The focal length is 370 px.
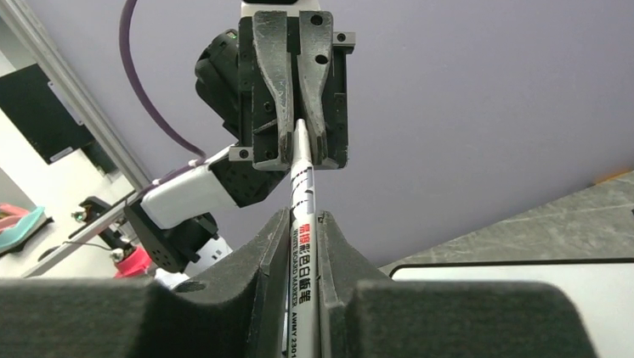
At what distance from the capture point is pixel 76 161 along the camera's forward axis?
3460 millimetres

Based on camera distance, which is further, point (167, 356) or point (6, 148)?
point (6, 148)

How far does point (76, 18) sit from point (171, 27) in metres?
0.17

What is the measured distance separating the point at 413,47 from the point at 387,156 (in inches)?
8.62

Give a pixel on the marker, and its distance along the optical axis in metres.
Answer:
(302, 224), 0.129 metres

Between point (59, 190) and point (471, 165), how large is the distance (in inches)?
135.30

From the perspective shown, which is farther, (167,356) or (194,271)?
(194,271)

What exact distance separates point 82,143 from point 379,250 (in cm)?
77.1

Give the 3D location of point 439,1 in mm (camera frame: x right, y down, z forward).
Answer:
(216, -313, 637)

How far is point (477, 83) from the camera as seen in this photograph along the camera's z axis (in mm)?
698

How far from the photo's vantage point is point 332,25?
23.4 cm

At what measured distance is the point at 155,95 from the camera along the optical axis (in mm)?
721

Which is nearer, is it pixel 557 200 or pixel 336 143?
pixel 336 143

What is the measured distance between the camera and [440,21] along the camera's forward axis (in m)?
0.65

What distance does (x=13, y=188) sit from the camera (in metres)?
2.81

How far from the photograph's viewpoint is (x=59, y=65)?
0.68m

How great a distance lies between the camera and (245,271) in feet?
0.28

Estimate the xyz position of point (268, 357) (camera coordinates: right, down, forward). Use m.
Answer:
(-0.011, 0.040, 0.082)
